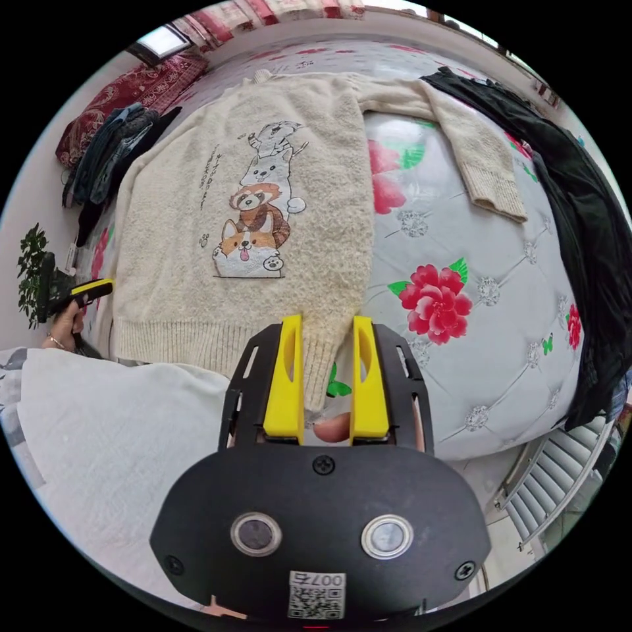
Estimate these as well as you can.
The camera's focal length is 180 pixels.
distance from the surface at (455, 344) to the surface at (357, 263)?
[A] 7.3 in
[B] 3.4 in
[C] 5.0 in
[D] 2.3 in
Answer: C
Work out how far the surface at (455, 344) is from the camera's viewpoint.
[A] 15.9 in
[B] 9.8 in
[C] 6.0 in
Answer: C
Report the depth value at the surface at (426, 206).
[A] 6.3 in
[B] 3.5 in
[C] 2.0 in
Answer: A
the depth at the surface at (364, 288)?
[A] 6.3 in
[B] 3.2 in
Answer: A
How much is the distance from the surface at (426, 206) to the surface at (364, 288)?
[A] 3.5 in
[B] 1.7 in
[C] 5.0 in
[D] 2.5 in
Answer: C
